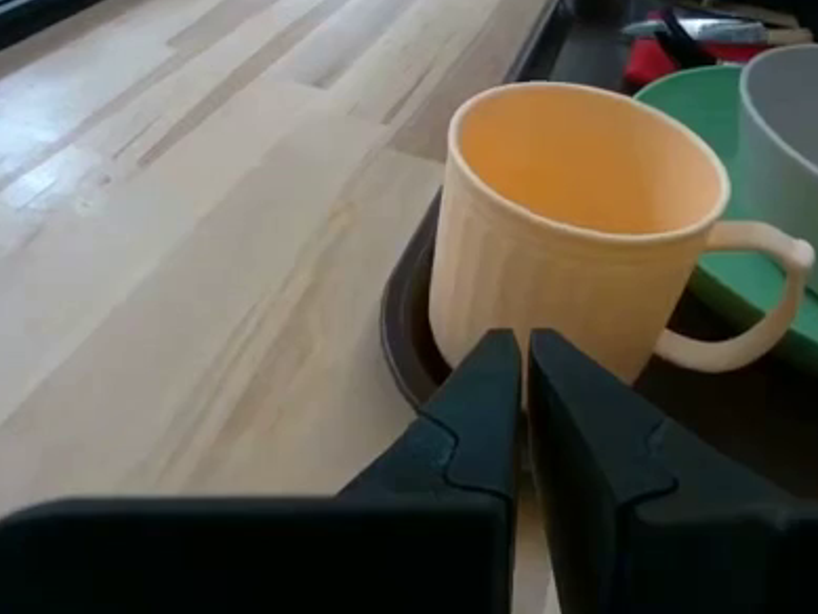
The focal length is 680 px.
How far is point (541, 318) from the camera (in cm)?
20.7
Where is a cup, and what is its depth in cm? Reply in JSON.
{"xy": [585, 181], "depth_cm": 25.2}
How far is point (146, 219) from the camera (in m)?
0.299
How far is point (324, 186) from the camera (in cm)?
33.4
